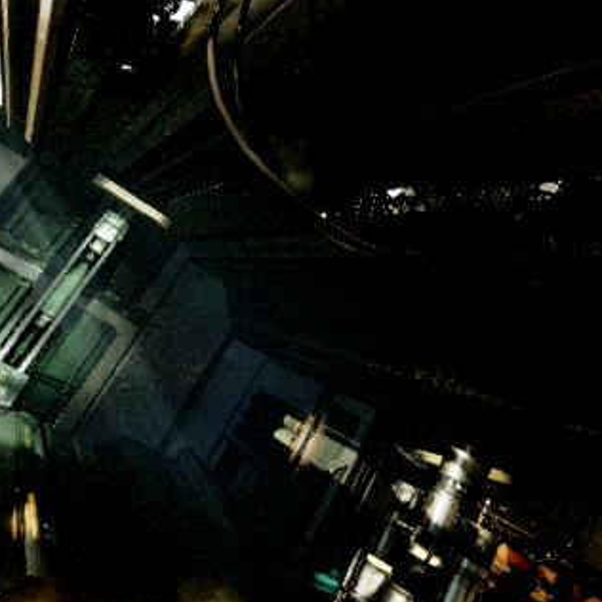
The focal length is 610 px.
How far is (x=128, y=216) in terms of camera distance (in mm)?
12940

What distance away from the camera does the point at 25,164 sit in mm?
12493

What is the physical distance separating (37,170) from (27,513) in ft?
23.3

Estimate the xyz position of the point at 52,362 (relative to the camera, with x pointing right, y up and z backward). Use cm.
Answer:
(-472, -104, -1307)

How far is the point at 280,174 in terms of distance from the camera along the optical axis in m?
7.50

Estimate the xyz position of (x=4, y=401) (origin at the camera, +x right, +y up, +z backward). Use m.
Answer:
(-5.07, -1.59, -12.01)

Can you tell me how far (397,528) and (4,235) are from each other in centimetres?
975

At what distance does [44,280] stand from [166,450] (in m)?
4.33

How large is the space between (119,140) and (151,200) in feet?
11.4

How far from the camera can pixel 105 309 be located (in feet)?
43.7

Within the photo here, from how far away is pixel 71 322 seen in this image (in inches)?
517

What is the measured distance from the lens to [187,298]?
13.9 m

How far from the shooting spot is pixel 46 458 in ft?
36.3

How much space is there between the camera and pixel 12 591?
5.99 meters

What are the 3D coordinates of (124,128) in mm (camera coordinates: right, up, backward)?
(-2547, 2619, -9186)

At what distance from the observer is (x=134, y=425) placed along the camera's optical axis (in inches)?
542
